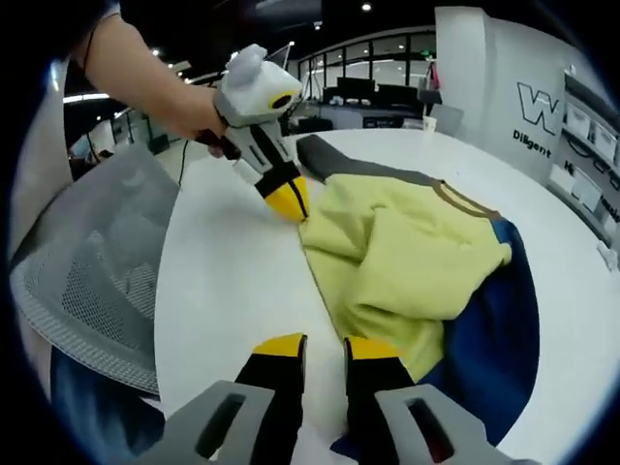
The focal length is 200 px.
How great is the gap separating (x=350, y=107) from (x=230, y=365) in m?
2.571

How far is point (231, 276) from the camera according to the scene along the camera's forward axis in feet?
0.601

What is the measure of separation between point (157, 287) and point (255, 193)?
20.4 centimetres

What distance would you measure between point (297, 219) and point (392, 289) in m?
0.141

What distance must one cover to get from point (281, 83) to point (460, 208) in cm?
29.3

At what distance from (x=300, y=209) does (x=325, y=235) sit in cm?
4.7

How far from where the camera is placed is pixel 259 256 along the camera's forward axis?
20.3 centimetres

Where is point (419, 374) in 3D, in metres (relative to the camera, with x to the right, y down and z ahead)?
(0.067, 0.090, 0.107)

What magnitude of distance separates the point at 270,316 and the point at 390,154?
1.529 ft

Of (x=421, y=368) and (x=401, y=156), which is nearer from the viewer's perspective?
(x=421, y=368)

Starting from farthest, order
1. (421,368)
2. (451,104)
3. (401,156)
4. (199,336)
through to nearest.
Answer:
(451,104) → (401,156) → (199,336) → (421,368)

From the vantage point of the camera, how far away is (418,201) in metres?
0.252

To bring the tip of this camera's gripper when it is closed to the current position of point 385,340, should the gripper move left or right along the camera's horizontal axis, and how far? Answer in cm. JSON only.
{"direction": "right", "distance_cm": 3.3}

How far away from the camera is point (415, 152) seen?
49.3 centimetres

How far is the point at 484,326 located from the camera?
0.114m

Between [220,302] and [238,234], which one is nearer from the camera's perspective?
[220,302]

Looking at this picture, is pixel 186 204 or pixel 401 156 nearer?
pixel 186 204

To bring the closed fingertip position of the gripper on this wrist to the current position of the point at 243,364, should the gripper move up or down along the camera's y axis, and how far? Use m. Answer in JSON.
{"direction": "down", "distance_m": 0.032}

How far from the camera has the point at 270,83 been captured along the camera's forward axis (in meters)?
0.147

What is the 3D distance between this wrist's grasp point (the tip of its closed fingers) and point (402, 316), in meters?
0.046

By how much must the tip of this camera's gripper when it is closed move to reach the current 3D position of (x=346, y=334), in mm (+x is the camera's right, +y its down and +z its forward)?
(7, 11, 10)

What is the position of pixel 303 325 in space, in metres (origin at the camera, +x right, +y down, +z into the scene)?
(-0.013, 0.062, 0.146)

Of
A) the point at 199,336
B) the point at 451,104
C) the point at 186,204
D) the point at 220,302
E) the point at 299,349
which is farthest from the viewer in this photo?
the point at 451,104

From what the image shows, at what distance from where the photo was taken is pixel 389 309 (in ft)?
0.403

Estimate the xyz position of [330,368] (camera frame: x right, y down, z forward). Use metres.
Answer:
(0.006, 0.085, 0.120)

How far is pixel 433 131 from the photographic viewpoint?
2.662 feet

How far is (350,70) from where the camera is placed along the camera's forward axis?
366.1 centimetres
